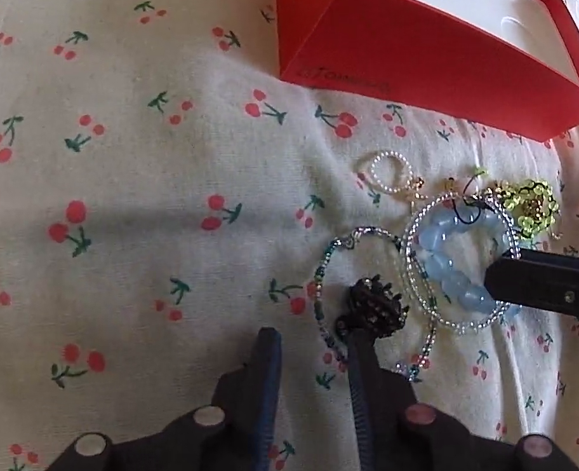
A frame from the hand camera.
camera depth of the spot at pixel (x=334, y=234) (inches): 5.4
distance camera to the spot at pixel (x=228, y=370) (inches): 4.4
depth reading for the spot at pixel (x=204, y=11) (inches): 5.1
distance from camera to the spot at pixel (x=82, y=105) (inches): 4.4
